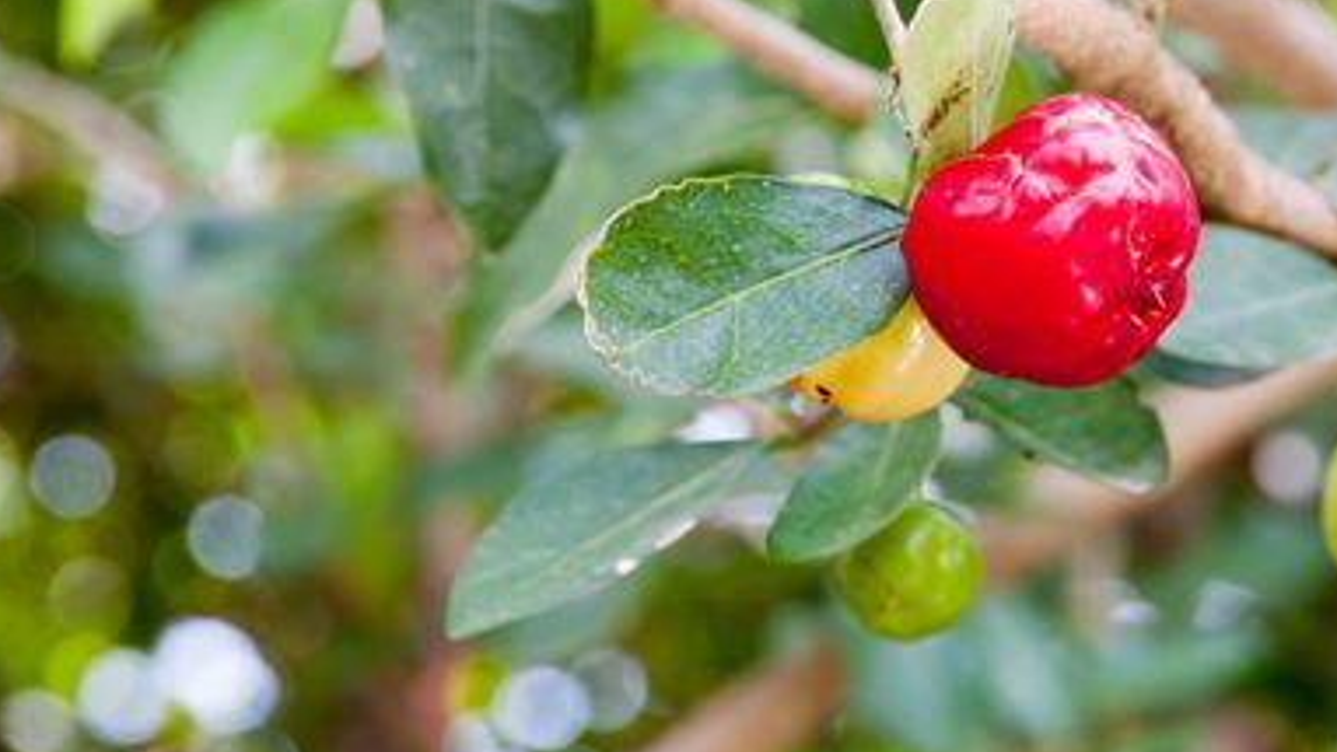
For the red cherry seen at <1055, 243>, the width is 0.9 inches.
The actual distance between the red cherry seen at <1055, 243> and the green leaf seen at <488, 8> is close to 4.2 inches.
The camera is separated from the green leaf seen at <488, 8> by 12.9 inches.
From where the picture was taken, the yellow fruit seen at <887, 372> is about 10.2 inches away.
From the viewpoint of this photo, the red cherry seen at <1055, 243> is 9.4 inches away.
